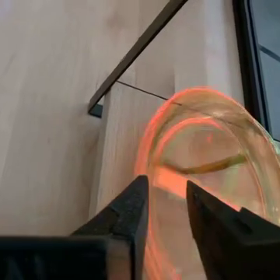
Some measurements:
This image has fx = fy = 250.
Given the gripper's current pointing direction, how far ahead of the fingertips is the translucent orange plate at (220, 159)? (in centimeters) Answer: 8.0 cm
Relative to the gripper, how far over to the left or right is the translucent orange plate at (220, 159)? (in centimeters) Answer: Right by 5.2 cm
